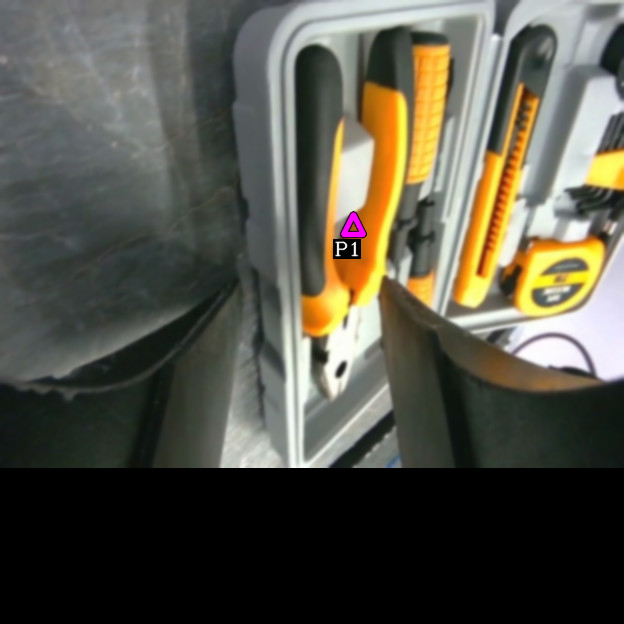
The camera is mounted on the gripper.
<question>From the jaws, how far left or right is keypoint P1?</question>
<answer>Seen from the wrist camera, keypoint P1 is offset from the fingertips by 1.7 cm right.</answer>
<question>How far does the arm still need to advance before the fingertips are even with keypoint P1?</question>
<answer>Ignoring sideways offset, keypoint P1 is ahead of the fingertips along the gripper's axis by 2.7 cm.</answer>
